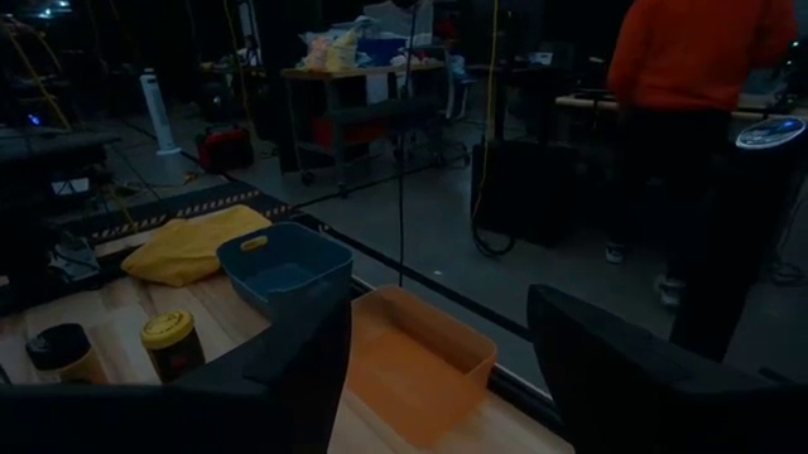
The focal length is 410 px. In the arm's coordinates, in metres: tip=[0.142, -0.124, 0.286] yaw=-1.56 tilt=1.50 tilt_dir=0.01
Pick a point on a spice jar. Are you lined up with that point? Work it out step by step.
Spice jar: pixel (169, 338)
Going straight down, the gripper lands: below the image
Gap right in the image ≈ -0.257 m
Gap up in the image ≈ 0.235 m
Image right, in the arm's axes = (cos(yaw), sin(yaw)) = (cos(-1.56), sin(-1.56)) = (0.011, -1.000)
Image up, in the arm's axes = (-sin(yaw), cos(yaw)) = (1.000, 0.011)
Move = gap right · image right + gap up · image up = -0.257 · (0.011, -1.000) + 0.235 · (1.000, 0.011) = (0.232, 0.260) m
Target = tip + move = (0.142, -0.124) + (0.232, 0.260) = (0.374, 0.136) m
Distance to move = √(0.232² + 0.260²) = 0.348 m
Lined up (within 0.02 m)? 0.348 ≥ 0.02, so no
